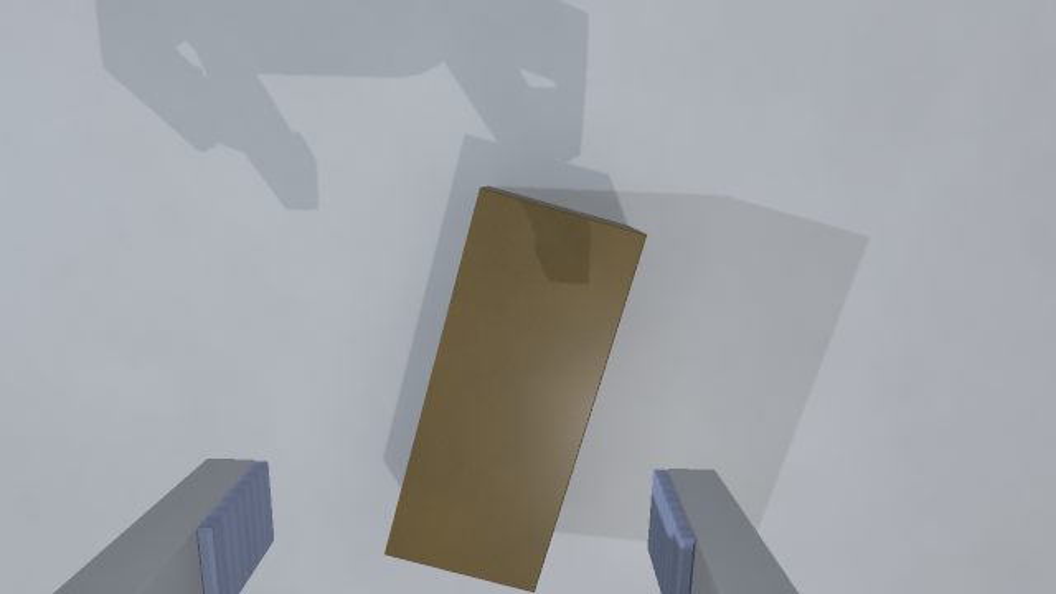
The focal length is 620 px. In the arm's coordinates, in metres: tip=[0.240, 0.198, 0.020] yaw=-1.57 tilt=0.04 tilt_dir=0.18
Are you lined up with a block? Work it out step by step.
Block: at (512, 386)
Where the gripper would land: (490, 371)
Offset right in the image ≈ 0.006 m
Offset up in the image ≈ -0.004 m
Image right, in the arm's axes = (cos(yaw), sin(yaw)) = (cos(-1.57), sin(-1.57)) = (0.001, -1.000)
Image up, in the arm's axes = (-sin(yaw), cos(yaw)) = (1.000, 0.001)
Move = offset right × image right + offset up × image up = 0.006 × (0.001, -1.000) + (-0.004) × (1.000, 0.001) = (-0.004, -0.006) m
New position = tip + move = (0.240, 0.198) + (-0.004, -0.006) = (0.236, 0.192) m
Length of the move = √((-0.004)² + (-0.006)²) = 0.007 m
Lined up (within 0.02 m)? 0.007 < 0.02, so yes
